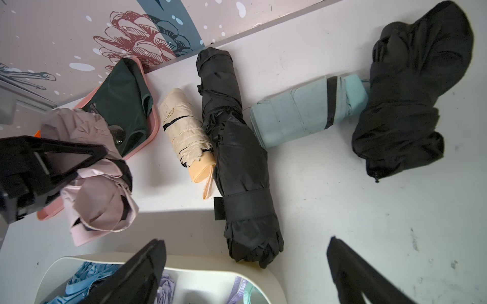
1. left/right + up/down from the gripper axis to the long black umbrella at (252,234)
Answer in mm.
right: 9 mm and down: 81 mm
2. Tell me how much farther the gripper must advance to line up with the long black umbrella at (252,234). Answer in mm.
73 mm
